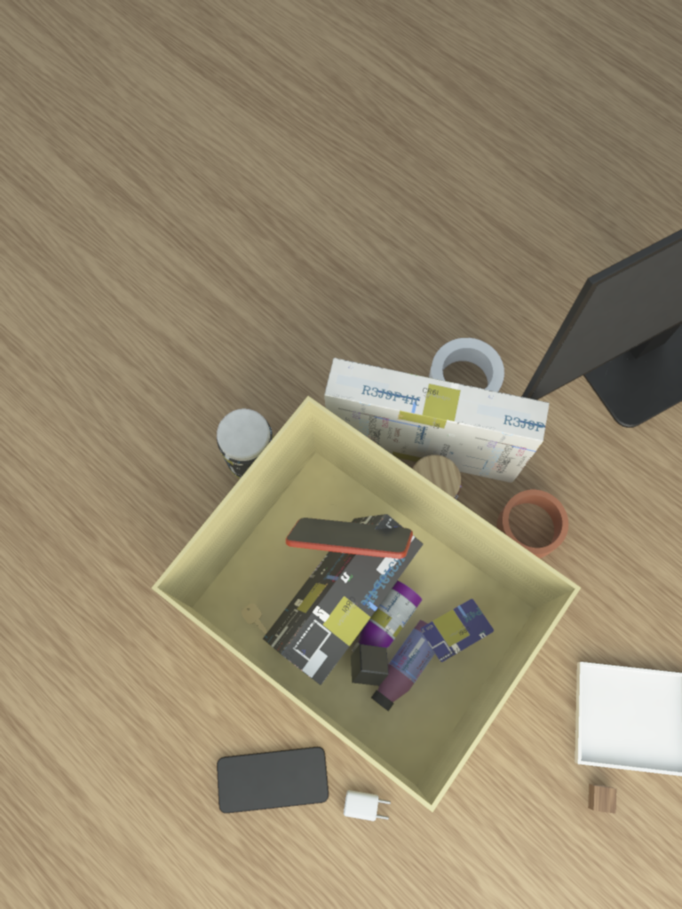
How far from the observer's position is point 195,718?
43.25 inches

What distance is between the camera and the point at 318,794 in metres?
1.060

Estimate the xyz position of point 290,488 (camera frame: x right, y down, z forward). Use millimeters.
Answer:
(-75, 51, 1191)

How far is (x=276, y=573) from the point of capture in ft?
3.783

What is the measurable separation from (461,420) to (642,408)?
0.369 m

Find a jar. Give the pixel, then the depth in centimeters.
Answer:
(242, 439), 109.4 centimeters

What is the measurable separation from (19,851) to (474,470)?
80.6cm

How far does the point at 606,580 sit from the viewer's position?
3.767 feet

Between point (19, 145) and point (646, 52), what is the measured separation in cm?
111.6

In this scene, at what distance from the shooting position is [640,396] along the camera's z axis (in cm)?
122.0

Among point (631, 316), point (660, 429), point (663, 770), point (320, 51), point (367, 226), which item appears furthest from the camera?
point (320, 51)

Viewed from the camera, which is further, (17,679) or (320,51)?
(320,51)

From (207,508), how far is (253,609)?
167 millimetres

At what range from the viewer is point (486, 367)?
1.227m

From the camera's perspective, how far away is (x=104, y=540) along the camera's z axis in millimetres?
1174

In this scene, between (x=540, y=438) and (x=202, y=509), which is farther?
(x=202, y=509)

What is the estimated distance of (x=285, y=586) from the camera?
1.148 meters

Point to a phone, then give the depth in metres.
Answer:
(272, 779), 1.067 metres

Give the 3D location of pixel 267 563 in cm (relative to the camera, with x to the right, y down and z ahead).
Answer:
(-10.6, 15.8, 115.8)
